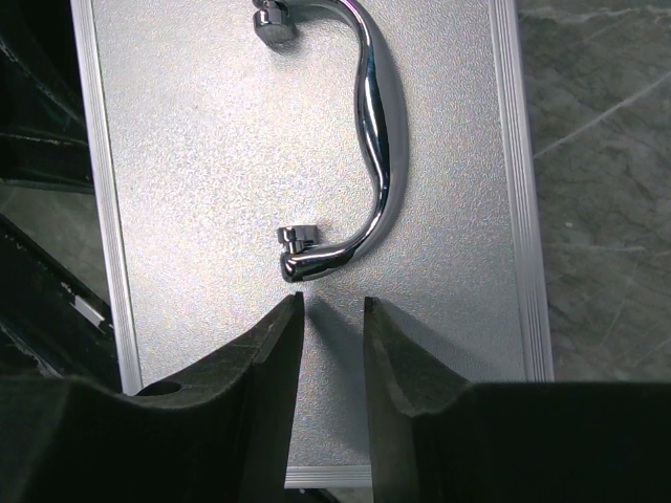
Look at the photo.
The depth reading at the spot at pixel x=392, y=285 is 14.8 cm.
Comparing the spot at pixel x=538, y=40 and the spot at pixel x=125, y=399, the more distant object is the spot at pixel x=538, y=40.
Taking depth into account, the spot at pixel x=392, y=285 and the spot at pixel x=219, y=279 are 5.9 cm apart.
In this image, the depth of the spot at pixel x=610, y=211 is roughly 27.9 cm.
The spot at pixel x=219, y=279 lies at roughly 15.8 cm from the camera.
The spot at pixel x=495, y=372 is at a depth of 14.3 cm.
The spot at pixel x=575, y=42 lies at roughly 27.7 cm from the camera.
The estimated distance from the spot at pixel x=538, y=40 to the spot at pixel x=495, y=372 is 23.4 cm.
